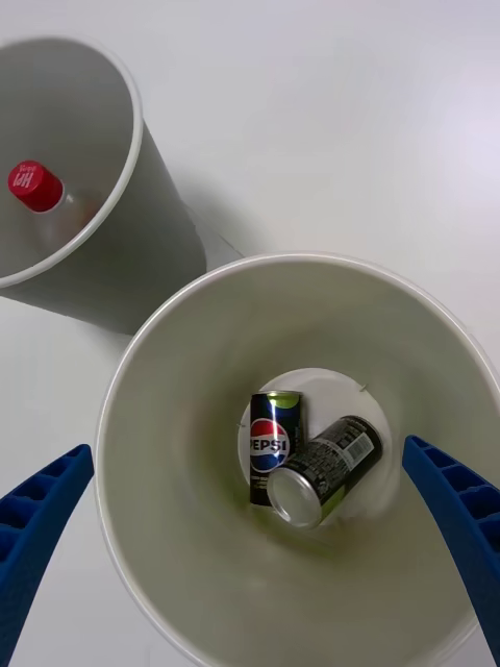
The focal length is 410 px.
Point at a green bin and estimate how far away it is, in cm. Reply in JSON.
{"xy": [176, 406], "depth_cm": 29.3}
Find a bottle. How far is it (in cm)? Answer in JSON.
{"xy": [33, 184], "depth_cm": 29.4}
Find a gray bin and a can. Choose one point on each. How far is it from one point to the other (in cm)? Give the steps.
Gray bin: at (156, 251), depth ≈ 34.3 cm
Can: at (273, 444), depth ≈ 34.9 cm
Gap in the image plane ≈ 19.0 cm
Depth gap = 34.9 − 34.3 = 0.6 cm
Total distance = √(gap in the image plane² + depth gap²) = √(19.0² + 0.6²) = 19.0 cm
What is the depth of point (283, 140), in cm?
49.4
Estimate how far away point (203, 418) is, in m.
0.337
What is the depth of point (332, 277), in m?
0.232
